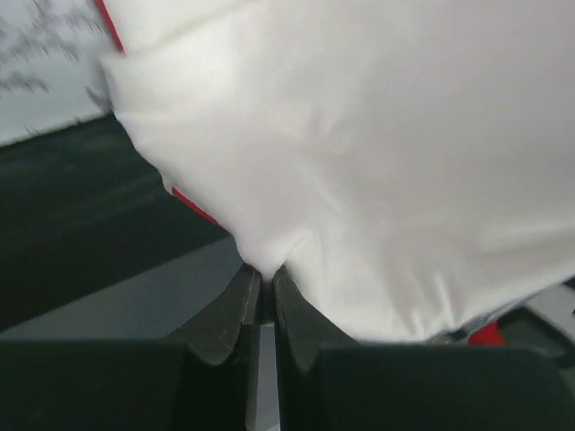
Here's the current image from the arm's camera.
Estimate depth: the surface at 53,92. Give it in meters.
Roughly 0.207m.
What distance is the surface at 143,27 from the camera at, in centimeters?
Roughly 20.4cm from the viewpoint.
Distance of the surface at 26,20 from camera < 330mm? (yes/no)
Yes
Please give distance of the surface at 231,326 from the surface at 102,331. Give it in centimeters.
Roughly 27.5cm.
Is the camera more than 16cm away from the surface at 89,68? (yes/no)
Yes
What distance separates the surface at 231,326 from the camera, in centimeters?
Estimated at 8.6cm.
